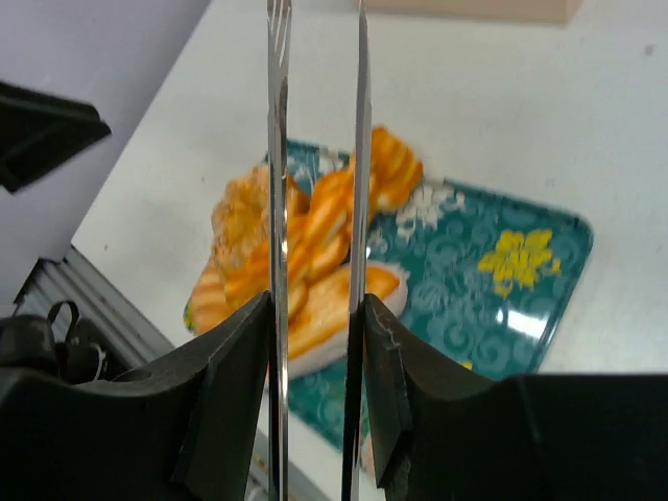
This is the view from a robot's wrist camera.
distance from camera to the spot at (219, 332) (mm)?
104
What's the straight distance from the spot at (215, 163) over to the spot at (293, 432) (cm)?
38.9
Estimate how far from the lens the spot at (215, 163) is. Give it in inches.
23.5
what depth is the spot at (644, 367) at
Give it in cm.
28.6
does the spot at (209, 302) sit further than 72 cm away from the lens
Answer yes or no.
No.
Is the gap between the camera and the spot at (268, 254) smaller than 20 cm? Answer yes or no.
No.
